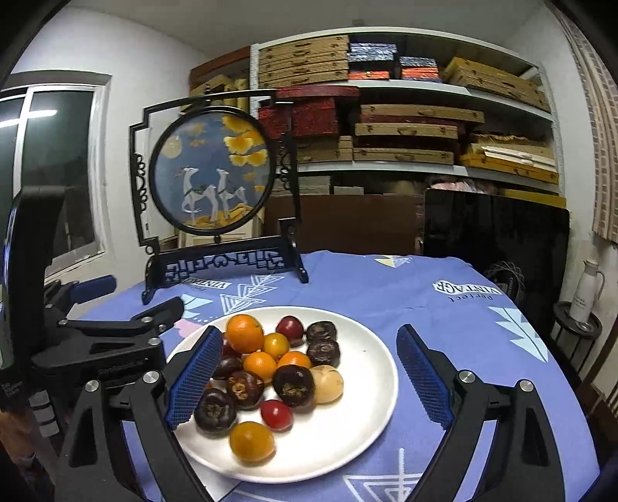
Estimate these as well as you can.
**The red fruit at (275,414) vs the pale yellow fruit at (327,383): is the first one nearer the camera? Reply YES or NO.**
YES

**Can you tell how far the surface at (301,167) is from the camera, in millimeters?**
about 1204 mm

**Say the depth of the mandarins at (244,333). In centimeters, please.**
about 24.3 cm

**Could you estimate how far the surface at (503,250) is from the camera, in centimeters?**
about 89.1 cm

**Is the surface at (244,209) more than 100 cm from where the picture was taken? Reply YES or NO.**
NO

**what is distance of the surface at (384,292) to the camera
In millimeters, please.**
about 445 mm

